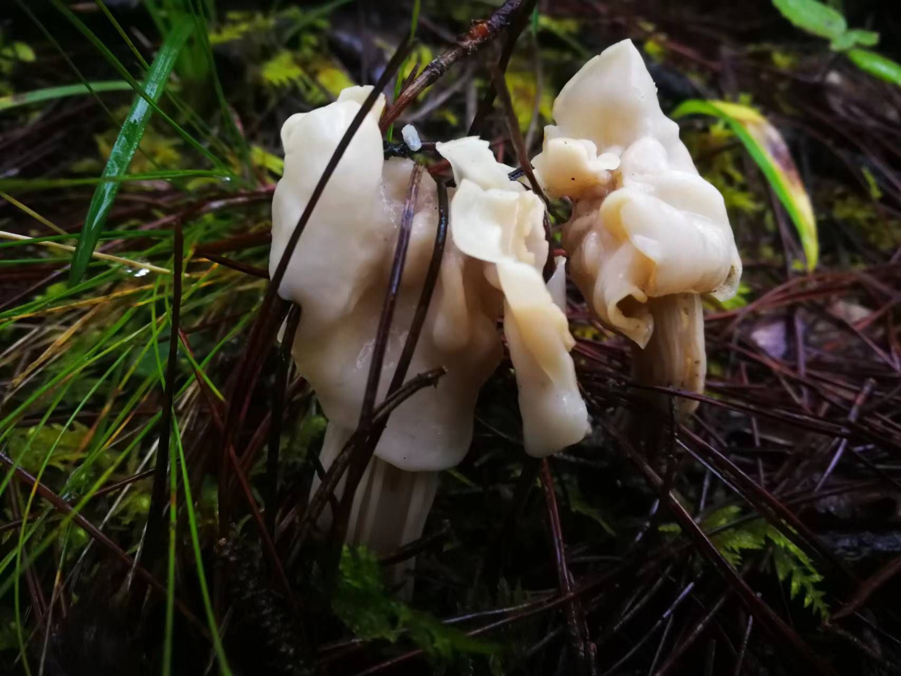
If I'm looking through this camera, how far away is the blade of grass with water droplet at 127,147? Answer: 14.7 centimetres
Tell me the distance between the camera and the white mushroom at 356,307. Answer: 12.8 centimetres
